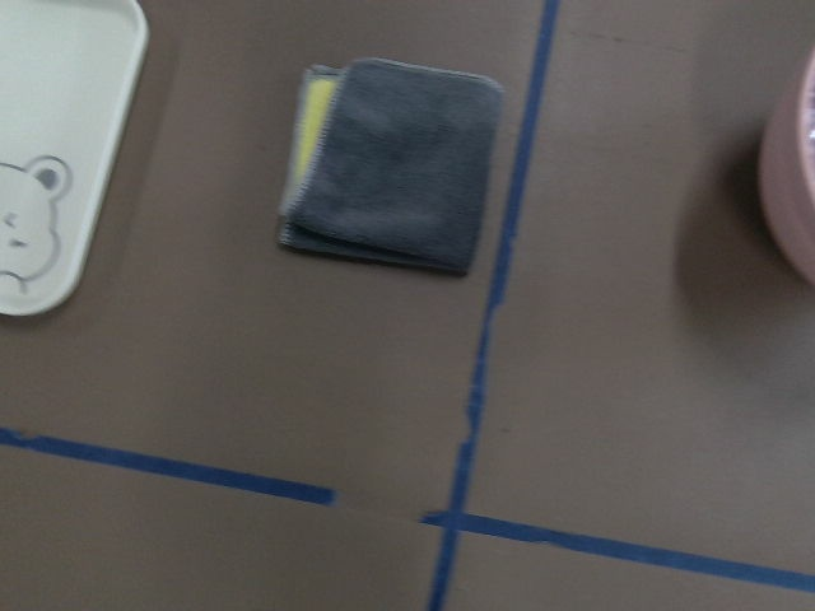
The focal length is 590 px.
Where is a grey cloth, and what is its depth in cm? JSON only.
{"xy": [389, 164], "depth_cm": 36.7}
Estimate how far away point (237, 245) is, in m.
0.37
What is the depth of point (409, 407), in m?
0.36
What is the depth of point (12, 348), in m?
0.36
